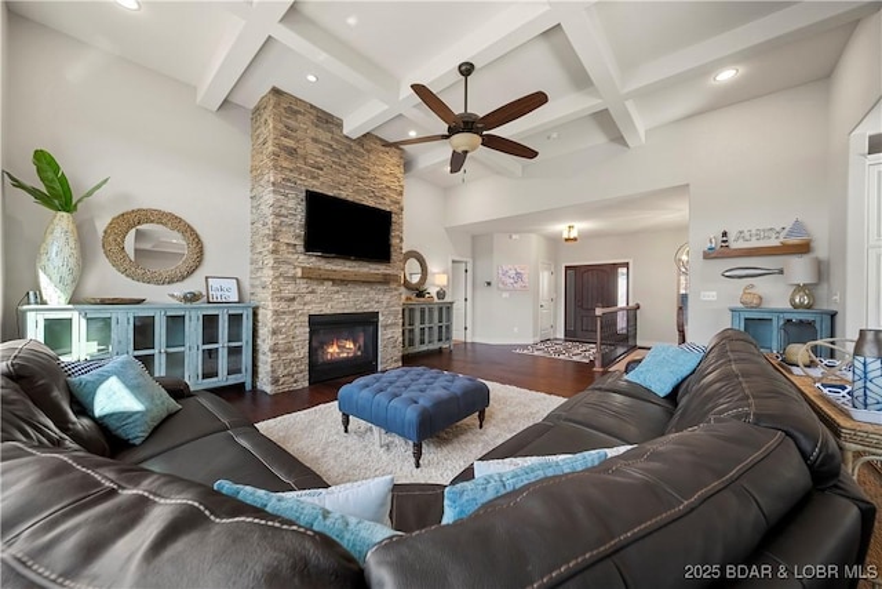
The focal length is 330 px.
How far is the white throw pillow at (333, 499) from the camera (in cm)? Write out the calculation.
Endpoints: (279, 493), (391, 502)
True size: about 23.1 cm
Apparent size = sqrt((391 - 279)^2 + (502 - 493)^2) = 112 px
Distance from the camera = focal length * true size / apparent size = 330 * 23.1 / 112 = 68.1 cm
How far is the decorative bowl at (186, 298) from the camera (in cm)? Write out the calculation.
Endpoints: (168, 295), (204, 295)
True size: about 38.1 cm
Apparent size = 204 - 168 = 36 px
Distance from the camera = focal length * true size / apparent size = 330 * 38.1 / 36 = 349.2 cm
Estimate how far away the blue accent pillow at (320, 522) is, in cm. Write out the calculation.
Endpoints: (219, 480), (368, 555)
True size: about 27.9 cm
Apparent size = sqrt((368 - 219)^2 + (555 - 480)^2) = 167 px
Distance from the camera = focal length * true size / apparent size = 330 * 27.9 / 167 = 55.1 cm
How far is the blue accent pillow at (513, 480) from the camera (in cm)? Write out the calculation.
Endpoints: (441, 516), (605, 450)
True size: about 36.5 cm
Apparent size = sqrt((605 - 441)^2 + (516 - 450)^2) = 177 px
Distance from the camera = focal length * true size / apparent size = 330 * 36.5 / 177 = 68.1 cm
